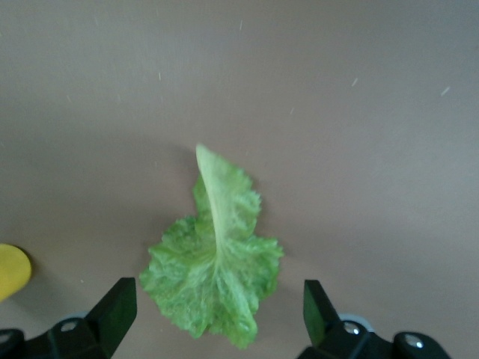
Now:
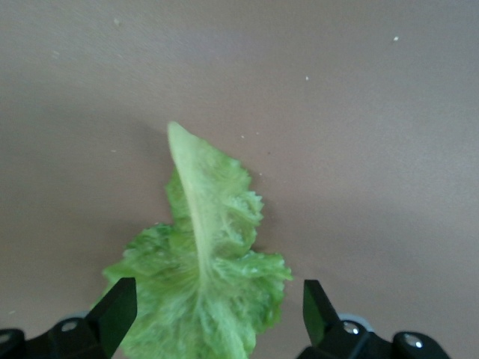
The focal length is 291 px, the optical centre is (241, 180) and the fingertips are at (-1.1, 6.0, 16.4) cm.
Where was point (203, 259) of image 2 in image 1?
[219, 239]
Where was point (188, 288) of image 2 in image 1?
[208, 260]
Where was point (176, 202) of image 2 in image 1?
[200, 199]
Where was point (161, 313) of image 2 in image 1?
[189, 278]
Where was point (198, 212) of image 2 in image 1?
[216, 206]
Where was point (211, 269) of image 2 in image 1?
[224, 246]
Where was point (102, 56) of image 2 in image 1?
[149, 99]
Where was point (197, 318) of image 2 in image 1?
[215, 283]
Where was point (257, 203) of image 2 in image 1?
[257, 199]
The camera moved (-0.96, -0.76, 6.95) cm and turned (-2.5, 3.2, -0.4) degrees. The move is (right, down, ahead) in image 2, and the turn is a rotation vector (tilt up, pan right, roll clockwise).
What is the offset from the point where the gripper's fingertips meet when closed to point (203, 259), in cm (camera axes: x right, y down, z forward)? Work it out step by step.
Match in image 1: (219, 239)
Lens distortion: small
Without the rotation = (219, 239) rotated by (2.5, -3.2, 0.4) degrees = (202, 226)
Disparity in y = 226 − 259 = -33 px
Pixels from centre = 226 − 180 = 46 px
Depth = (focal length × move down − pixels from centre × move ahead) / disparity = (291 × (-0.76) − 46 × 6.95) / (-33) = (-221.16 − 319.7) / (-33) = -540.86 / (-33) = 16.4 cm
Right of the camera = (x − centre x) × depth / focal length = (203 − 241) × 16.4 / 291 = -2.1 cm
Down from the camera = (y − centre y) × depth / focal length = (259 − 180) × 16.4 / 291 = 4.5 cm
From the fingertips = (right, down, depth) − fingertips = (-2.1, 4.5, 16.4) − (-1.1, 6.0, 16.4) = (-1.0, -1.5, 0.0) cm
Between the fingers? maybe
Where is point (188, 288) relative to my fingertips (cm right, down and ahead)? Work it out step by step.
Match in image 1: (208, 260)
Lens distortion: small
Without the rotation = (208, 260) rotated by (2.5, -3.2, 0.4) degrees = (191, 247)
Disparity in y = 247 − 288 = -41 px
Pixels from centre = 247 − 180 = 67 px
Depth = (focal length × move down − pixels from centre × move ahead) / disparity = (291 × (-0.76) − 67 × 6.95) / (-41) = (-221.16 − 465.65) / (-41) = -686.81 / (-41) = 16.8 cm
Right of the camera = (x − centre x) × depth / focal length = (188 − 241) × 16.8 / 291 = -3.1 cm
Down from the camera = (y − centre y) × depth / focal length = (288 − 180) × 16.8 / 291 = 6.2 cm
From the fingertips = (right, down, depth) − fingertips = (-3.1, 6.2, 16.8) − (-1.1, 6.0, 16.4) = (-2.0, 0.2, 0.4) cm
Between the fingers? yes
